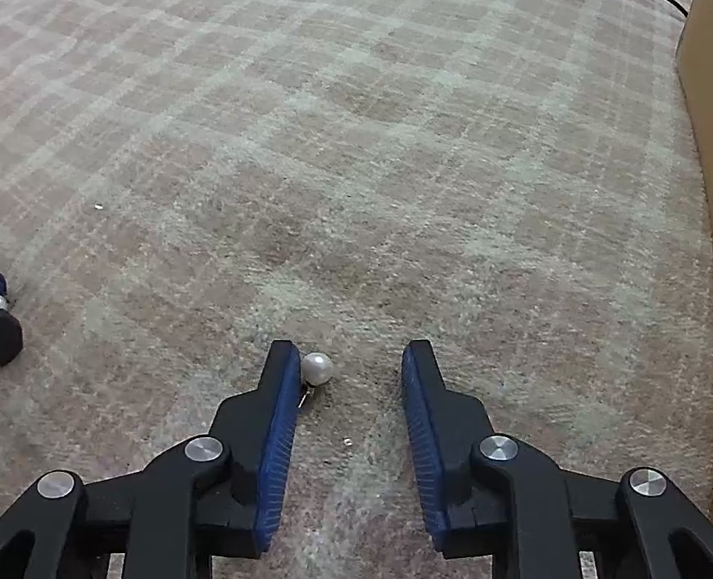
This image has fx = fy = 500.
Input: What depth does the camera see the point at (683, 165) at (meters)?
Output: ~0.164 m
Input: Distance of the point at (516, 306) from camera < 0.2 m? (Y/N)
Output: Y
